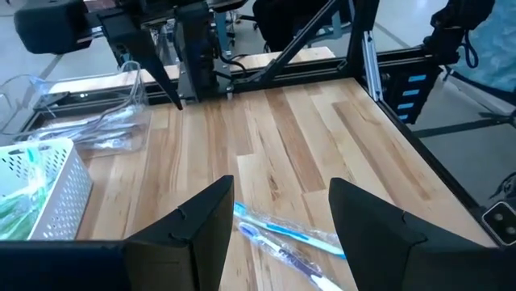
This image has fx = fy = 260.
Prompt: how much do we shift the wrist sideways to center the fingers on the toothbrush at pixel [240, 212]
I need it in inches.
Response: left by 1.5 inches

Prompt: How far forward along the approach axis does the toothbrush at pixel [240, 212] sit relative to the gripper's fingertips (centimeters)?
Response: approx. 22.8 centimeters

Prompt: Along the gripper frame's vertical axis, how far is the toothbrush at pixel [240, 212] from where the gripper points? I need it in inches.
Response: down by 6.4 inches

